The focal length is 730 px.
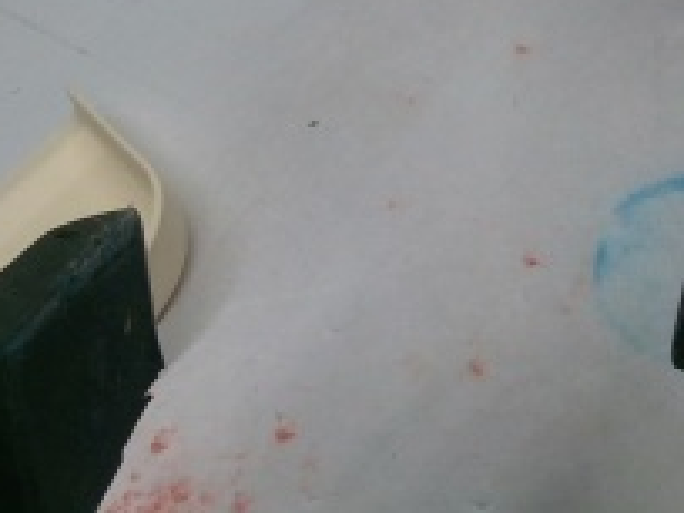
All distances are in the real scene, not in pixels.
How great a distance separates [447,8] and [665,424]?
14.6 centimetres

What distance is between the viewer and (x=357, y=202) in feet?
0.645

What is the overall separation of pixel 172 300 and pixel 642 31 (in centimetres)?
14.6

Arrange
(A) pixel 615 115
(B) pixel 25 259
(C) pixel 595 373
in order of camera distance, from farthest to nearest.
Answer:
(A) pixel 615 115, (C) pixel 595 373, (B) pixel 25 259

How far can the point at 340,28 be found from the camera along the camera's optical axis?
242 millimetres

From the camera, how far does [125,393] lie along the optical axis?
3.92 inches

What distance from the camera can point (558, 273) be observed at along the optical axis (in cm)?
16.3

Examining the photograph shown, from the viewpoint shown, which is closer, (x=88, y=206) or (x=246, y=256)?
(x=246, y=256)

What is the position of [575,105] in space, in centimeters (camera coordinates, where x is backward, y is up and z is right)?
(-18.9, 3.9, 6.1)

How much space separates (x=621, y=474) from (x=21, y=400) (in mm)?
108

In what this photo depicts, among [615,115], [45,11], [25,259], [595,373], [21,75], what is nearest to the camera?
[25,259]

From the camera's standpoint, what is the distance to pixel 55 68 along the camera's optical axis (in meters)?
0.290

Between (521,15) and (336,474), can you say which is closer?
(336,474)

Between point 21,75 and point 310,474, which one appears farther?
point 21,75

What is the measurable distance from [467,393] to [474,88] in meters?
0.092

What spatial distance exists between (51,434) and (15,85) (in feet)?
0.816

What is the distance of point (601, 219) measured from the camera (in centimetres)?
16.7

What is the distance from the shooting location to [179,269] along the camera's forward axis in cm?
19.9

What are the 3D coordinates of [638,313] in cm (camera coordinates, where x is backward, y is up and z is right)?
(-15.1, -1.2, 6.3)

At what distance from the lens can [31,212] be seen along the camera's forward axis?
24.0cm

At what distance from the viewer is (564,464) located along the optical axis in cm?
13.9

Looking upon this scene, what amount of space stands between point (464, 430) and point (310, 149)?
0.328 feet

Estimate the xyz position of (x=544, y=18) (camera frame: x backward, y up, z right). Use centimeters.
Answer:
(-21.1, 6.8, 5.9)
